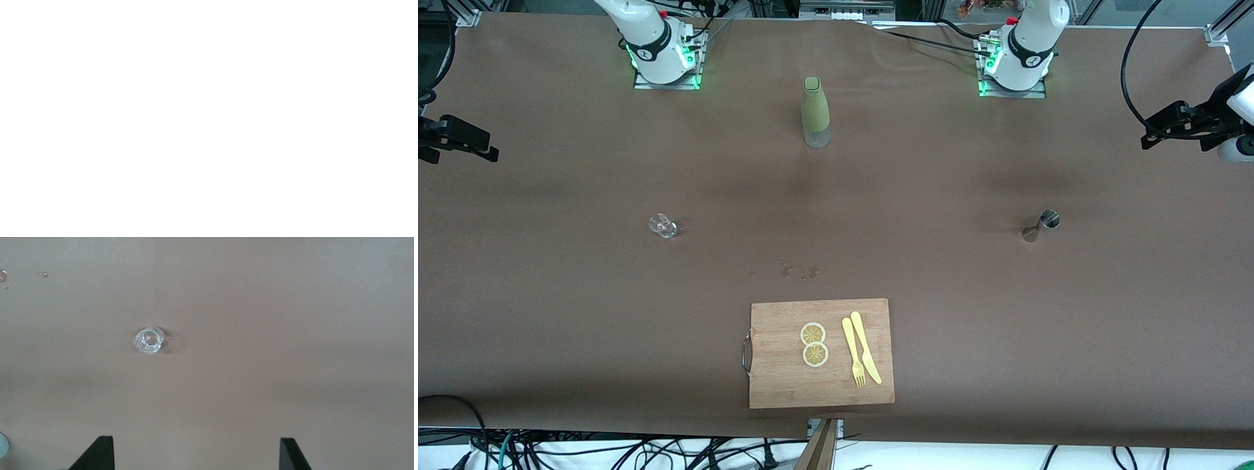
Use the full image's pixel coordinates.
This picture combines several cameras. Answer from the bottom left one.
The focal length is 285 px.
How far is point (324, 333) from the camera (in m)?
0.59
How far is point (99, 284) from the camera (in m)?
0.57
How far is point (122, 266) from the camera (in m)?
0.57
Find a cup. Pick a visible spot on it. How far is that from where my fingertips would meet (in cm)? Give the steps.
Where the fingertips would meet: at (199, 444), depth ≈ 16.4 cm
Cup: at (149, 340), depth ≈ 59.7 cm
Forward = object depth − fingertip depth = 59.7 − 16.4 = 43.3 cm
Right of the fingertips ≈ -13.4 cm
Down from the fingertips ≈ -6.0 cm
Total distance = √(forward² + right² + down²) = √(43.3² + (-13.4)² + (-6.0)²) = 45.7 cm
